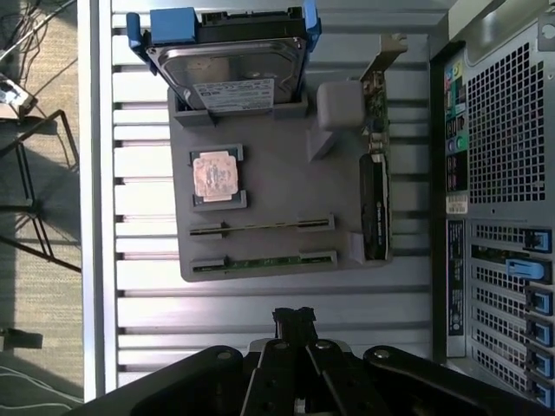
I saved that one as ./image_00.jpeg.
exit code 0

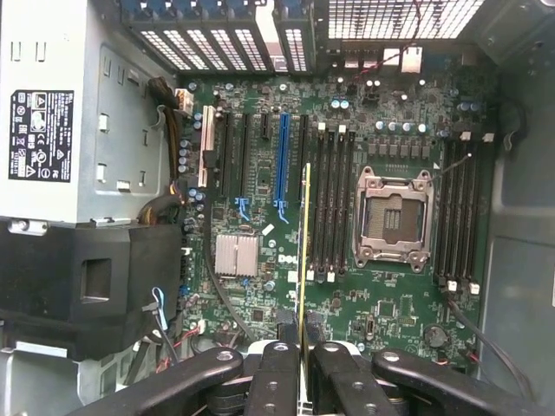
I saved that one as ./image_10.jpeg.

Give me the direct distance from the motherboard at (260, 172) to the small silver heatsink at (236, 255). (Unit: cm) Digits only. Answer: 9.2
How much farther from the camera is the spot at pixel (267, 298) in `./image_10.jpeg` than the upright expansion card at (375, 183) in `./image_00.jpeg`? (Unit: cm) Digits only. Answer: 8.7
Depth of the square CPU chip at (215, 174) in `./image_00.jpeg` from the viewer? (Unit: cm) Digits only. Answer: 34.0
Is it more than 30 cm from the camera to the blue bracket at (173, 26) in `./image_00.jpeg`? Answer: Nope
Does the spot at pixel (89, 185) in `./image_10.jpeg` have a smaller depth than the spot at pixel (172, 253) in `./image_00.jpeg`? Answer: Yep
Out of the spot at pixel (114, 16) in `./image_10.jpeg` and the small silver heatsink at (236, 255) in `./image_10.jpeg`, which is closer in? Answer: spot at pixel (114, 16) in `./image_10.jpeg`
